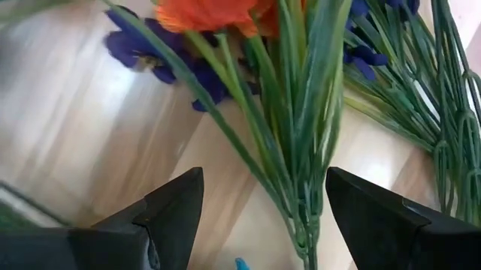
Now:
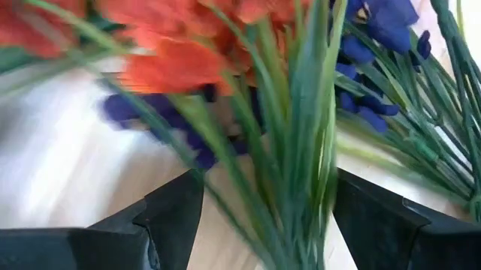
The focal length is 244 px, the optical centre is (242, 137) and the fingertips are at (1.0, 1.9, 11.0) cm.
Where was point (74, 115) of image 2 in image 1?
[70, 50]
